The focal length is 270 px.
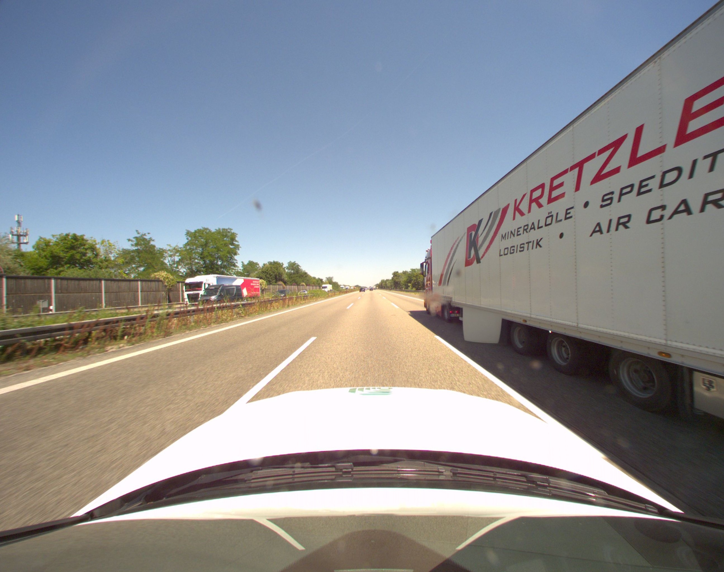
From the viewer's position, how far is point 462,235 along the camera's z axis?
8.98 meters

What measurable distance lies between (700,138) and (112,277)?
137 ft

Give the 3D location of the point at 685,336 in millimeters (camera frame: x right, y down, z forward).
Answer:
(3134, 506, 2665)

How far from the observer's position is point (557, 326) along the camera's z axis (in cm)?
452

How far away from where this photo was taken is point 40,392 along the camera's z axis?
3.95 meters

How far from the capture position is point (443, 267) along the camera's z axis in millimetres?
11338

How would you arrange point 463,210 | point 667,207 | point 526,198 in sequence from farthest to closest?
point 463,210 → point 526,198 → point 667,207

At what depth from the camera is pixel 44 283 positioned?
2415cm

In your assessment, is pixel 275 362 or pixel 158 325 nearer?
pixel 275 362

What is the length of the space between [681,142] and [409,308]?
16.1 metres

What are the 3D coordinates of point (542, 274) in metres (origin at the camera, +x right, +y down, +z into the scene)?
(3.15, -0.18, 4.86)

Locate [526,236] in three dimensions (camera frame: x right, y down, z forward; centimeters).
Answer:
(315, -94, 535)

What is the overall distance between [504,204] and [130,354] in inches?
368

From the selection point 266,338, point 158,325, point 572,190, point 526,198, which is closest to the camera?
point 572,190

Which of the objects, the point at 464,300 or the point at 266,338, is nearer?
the point at 266,338

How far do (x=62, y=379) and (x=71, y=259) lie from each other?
37257 mm

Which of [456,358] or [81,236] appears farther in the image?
[81,236]

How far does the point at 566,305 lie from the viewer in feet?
14.0

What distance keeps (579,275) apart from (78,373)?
8.58 m

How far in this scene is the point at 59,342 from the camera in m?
7.64

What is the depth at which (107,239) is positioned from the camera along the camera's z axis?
36.2 m

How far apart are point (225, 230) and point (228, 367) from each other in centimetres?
5767

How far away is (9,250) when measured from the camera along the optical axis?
25296 millimetres
